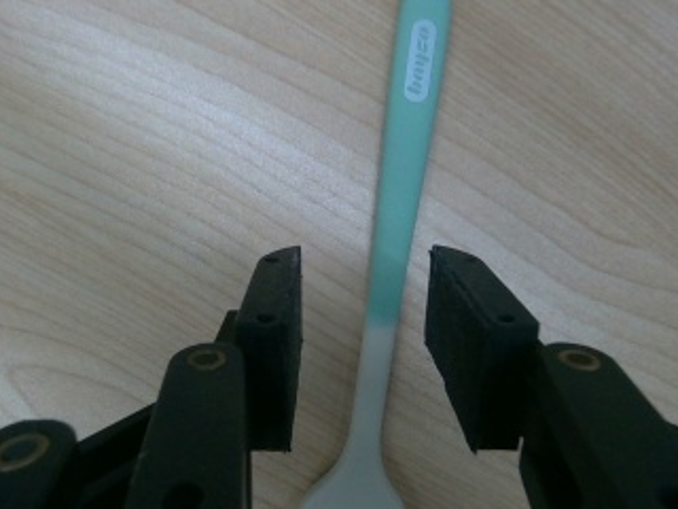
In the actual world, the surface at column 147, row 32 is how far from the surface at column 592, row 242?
roughly 148 millimetres
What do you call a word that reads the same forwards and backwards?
It is called a palindrome.
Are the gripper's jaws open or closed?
Open
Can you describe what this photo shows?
A slender utensil with a green handle and a pale lower part lies on a light wood-grain surface. The dark jaws of a gripper reach in from the bottom of the view, one on either side of it.
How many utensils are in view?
Just one
